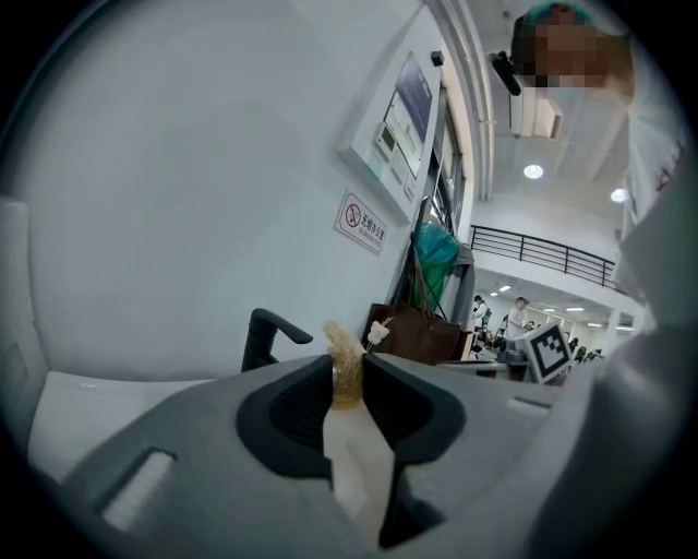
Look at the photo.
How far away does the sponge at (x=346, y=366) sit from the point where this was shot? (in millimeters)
The camera is 101 mm from the sponge at (x=346, y=366).
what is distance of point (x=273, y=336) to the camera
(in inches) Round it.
The depth is 9 in.
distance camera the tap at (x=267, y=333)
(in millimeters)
About 212 mm from the camera.
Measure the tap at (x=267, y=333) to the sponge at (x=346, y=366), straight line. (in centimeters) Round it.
16 cm
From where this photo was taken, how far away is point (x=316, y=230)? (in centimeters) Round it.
Point (x=316, y=230) sits about 37 cm away.
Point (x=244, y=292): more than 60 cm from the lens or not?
no
